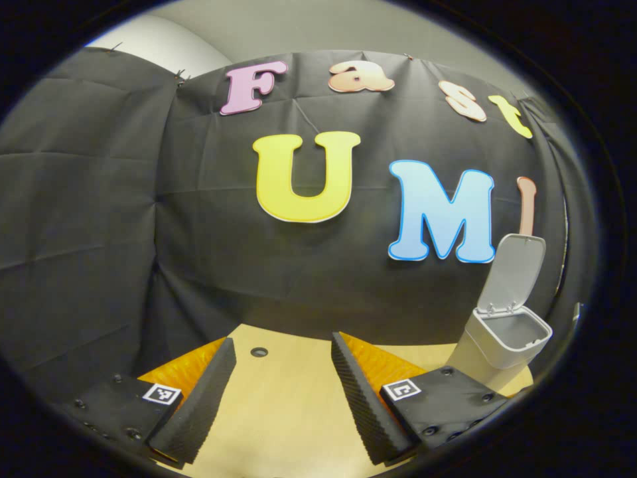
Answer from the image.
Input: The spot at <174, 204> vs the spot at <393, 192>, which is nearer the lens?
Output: the spot at <393, 192>
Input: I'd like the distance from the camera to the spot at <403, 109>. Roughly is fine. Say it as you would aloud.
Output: five hundred seventy-one millimetres
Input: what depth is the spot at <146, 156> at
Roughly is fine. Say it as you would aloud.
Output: six hundred twenty-one millimetres
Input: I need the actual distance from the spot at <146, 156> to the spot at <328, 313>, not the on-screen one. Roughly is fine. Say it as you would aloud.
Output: one thousand thirty-two millimetres
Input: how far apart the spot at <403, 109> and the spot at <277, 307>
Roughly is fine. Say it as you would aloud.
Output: nine hundred twenty millimetres
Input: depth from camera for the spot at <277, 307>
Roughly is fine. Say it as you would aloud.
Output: seven hundred twelve millimetres
